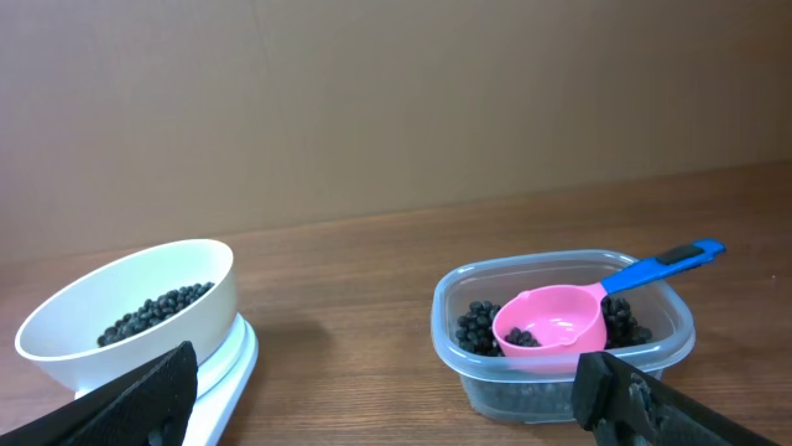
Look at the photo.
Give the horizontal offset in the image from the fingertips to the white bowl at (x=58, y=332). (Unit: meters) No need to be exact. Just about 0.29 m to the left.
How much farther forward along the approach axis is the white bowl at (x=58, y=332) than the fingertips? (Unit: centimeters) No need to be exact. Looks like 20 cm.
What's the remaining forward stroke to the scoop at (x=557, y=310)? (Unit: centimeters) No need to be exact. It's 16 cm.
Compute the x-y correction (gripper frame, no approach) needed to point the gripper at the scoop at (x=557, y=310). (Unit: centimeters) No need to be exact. It's 12 cm to the right and 11 cm down.
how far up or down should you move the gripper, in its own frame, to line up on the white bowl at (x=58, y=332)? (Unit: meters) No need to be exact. Go 0.16 m down.
